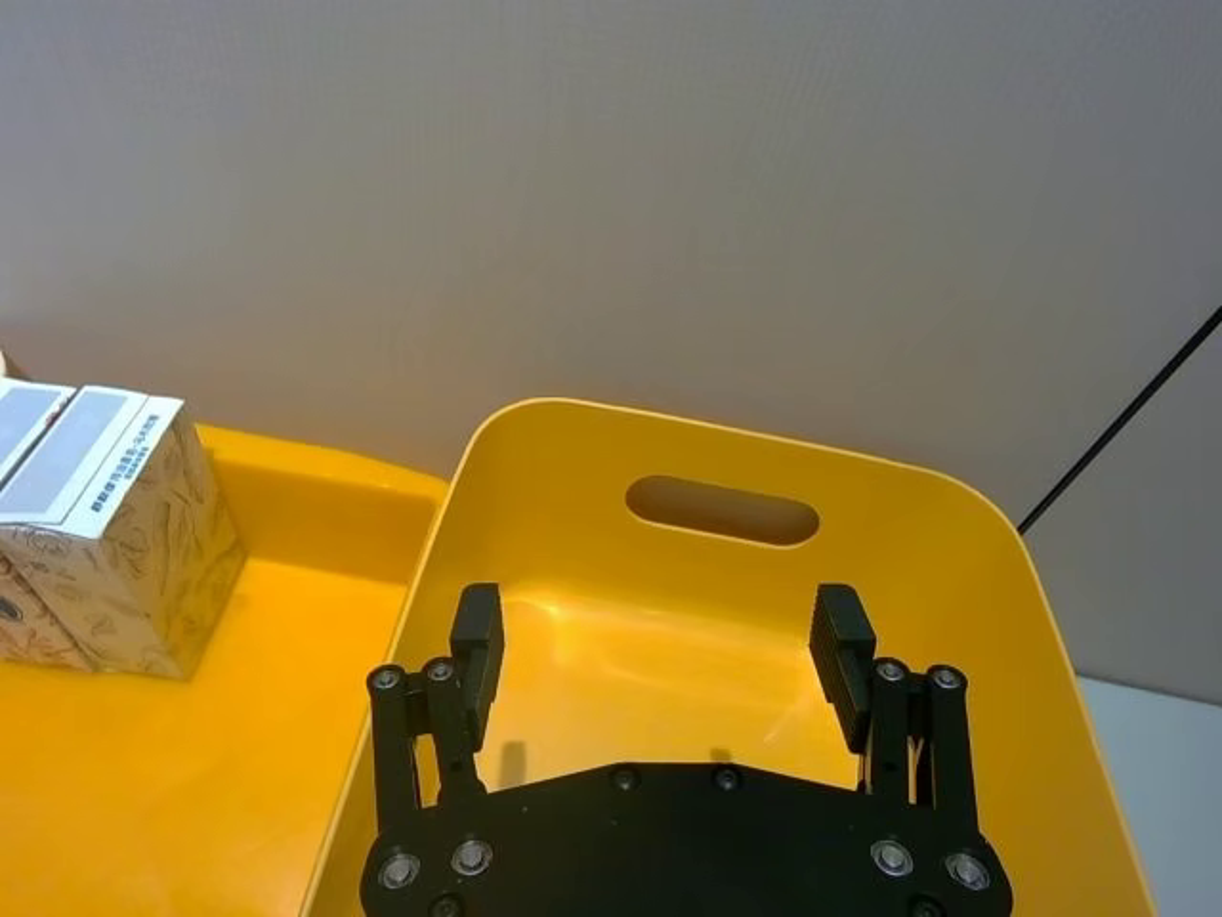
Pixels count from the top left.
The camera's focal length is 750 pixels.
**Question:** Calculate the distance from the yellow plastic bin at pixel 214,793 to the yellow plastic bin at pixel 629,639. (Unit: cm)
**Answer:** The straight-line distance between the yellow plastic bin at pixel 214,793 and the yellow plastic bin at pixel 629,639 is 17.4 cm.

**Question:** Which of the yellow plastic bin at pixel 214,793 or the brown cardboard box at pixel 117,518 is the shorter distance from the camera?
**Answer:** Between the yellow plastic bin at pixel 214,793 and the brown cardboard box at pixel 117,518, the one closer to the camera is the brown cardboard box.

